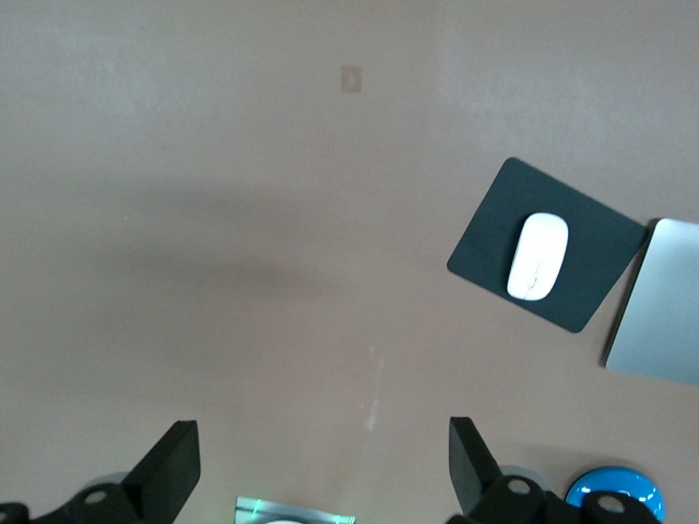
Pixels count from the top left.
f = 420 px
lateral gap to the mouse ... 23.9 cm right
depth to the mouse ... 51.6 cm
